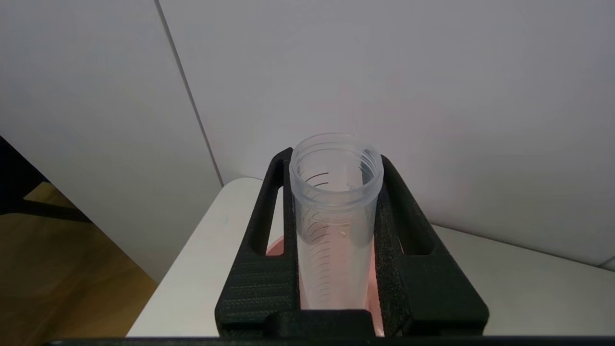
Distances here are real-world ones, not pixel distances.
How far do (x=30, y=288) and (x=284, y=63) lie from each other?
143.6 centimetres

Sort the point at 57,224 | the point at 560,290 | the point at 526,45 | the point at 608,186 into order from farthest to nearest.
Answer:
the point at 57,224
the point at 560,290
the point at 608,186
the point at 526,45

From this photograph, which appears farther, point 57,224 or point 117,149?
point 57,224

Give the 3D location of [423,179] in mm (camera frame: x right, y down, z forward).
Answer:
(110, 9, 286)

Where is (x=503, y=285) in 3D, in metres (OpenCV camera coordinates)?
(0.182, 0.105, 0.281)

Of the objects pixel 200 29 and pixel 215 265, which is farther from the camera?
pixel 215 265

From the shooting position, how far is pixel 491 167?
0.821 ft

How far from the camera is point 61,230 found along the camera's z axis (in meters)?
1.296

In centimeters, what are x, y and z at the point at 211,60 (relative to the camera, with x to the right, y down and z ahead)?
(-7.7, -9.2, 25.8)

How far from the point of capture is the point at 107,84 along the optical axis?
313mm

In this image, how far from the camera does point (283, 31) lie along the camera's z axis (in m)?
0.219

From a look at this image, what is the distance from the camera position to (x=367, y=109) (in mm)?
246

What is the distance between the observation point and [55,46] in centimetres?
29.1

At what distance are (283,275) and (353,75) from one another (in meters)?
0.185

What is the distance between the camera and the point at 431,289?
68mm

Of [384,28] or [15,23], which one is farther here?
[15,23]

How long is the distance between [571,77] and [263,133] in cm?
23.5

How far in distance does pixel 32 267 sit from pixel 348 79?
4.974 feet

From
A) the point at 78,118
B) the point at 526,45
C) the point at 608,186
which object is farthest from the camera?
the point at 78,118

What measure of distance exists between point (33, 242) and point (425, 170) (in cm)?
159.9

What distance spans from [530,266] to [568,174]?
0.107m

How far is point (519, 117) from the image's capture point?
210mm

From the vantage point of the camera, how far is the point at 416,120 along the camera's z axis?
239 millimetres
